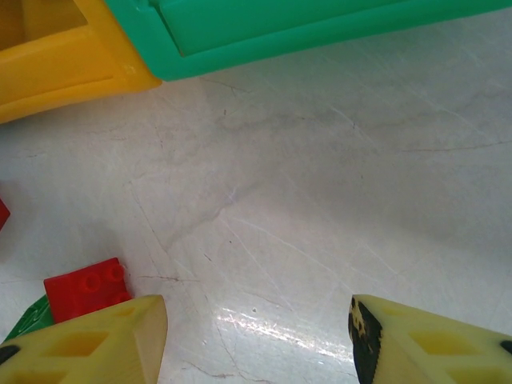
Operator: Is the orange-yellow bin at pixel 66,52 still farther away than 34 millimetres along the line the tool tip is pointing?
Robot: Yep
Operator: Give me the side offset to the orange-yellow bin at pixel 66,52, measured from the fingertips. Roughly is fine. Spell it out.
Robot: Seventy-five millimetres left
